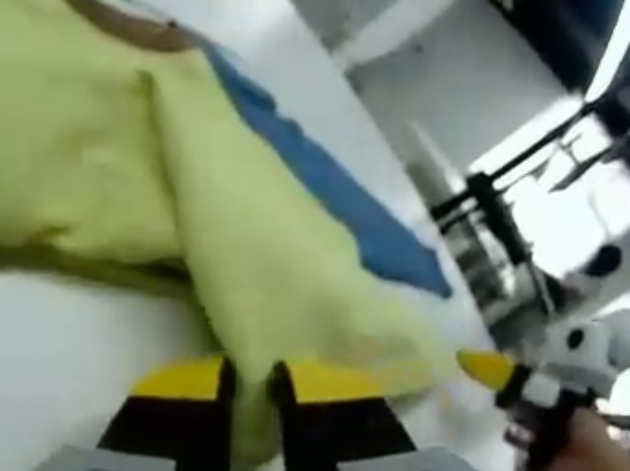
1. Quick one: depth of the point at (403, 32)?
roughly 3.860 m
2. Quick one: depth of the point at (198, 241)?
roughly 0.129 m
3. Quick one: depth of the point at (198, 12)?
roughly 0.315 m
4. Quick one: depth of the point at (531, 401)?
roughly 0.272 m
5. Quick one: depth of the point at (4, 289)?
roughly 0.083 m
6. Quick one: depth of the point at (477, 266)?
roughly 2.140 m
